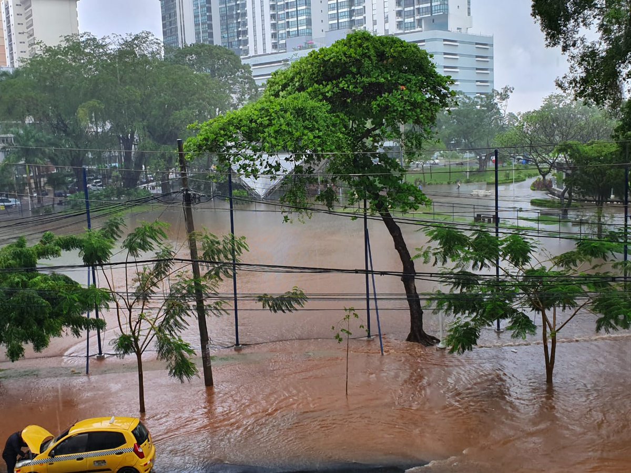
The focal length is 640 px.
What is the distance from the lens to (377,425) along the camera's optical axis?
11.9m

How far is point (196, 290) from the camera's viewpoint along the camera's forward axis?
502 inches

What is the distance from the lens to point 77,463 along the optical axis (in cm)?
927

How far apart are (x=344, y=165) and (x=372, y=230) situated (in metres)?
21.1

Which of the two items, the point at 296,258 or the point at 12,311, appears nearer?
the point at 12,311

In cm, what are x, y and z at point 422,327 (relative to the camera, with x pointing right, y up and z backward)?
(289, -247, -1730)

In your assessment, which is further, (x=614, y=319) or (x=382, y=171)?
(x=382, y=171)

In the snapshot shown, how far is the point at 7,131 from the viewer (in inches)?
1732

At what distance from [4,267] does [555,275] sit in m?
11.4

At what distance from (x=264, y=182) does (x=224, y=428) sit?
3172 centimetres

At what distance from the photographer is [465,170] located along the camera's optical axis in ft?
169

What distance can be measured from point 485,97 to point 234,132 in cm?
5469

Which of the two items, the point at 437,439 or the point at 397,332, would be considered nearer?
the point at 437,439

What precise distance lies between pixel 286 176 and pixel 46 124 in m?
36.6

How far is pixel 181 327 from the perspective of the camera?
41.6ft

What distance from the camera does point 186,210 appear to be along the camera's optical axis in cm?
1254

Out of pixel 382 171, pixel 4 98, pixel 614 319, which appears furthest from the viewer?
pixel 4 98

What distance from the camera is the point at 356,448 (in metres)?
11.0

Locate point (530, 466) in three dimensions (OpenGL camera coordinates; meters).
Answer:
(3.45, -3.69, -10.26)

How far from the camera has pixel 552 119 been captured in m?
45.4

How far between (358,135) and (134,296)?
702cm

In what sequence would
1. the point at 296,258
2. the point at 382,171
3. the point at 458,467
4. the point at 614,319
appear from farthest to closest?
the point at 296,258
the point at 382,171
the point at 614,319
the point at 458,467

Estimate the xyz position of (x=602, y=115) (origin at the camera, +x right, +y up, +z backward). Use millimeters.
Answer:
(18386, 7755, -40906)
